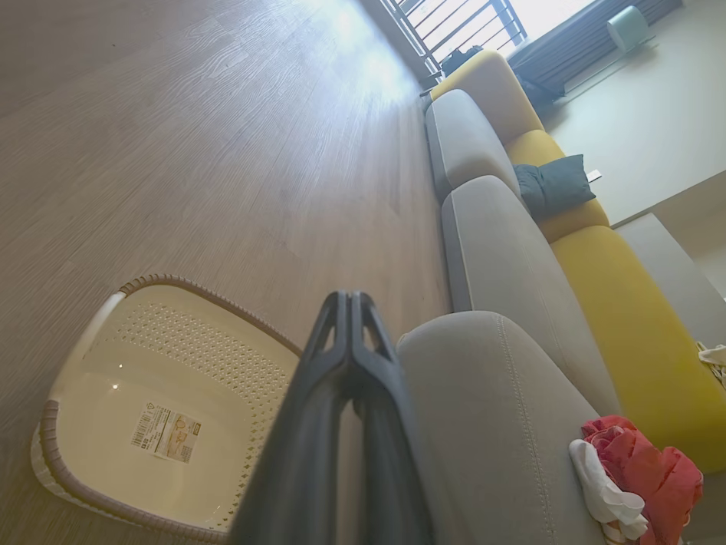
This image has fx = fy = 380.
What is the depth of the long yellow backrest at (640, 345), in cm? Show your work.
Physical span ≈ 108.5 cm
Edge pixels: (570, 233), (720, 471)
Span in pixels = √((720 - 570)² + (471 - 233)²) = 281 px
Distance = focal length × physical span / span in pixels = 380 × 108.5 / 281 = 146.7 cm
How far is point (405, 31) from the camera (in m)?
3.143
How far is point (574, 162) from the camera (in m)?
2.057
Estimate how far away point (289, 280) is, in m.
0.802
